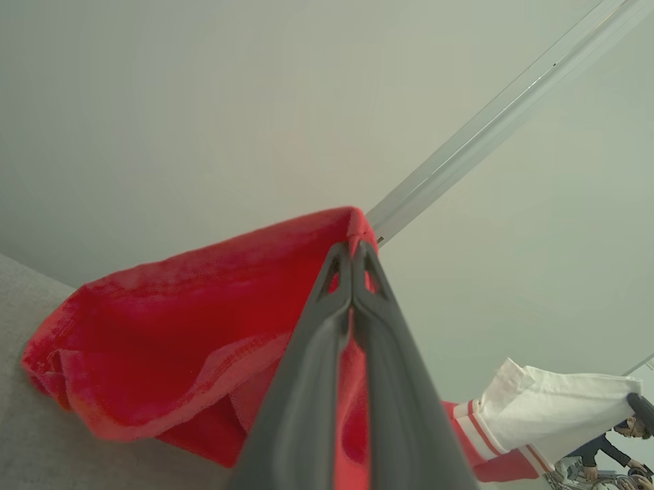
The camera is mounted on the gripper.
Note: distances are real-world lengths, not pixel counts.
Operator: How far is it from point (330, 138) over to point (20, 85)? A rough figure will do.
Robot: 38 centimetres
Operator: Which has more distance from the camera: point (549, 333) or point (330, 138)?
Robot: point (549, 333)
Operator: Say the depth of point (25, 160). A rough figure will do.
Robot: 43 centimetres
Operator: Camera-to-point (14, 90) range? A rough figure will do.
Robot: 38 centimetres
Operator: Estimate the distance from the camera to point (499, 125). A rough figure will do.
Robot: 46 centimetres
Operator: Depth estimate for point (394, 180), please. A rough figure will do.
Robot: 52 centimetres
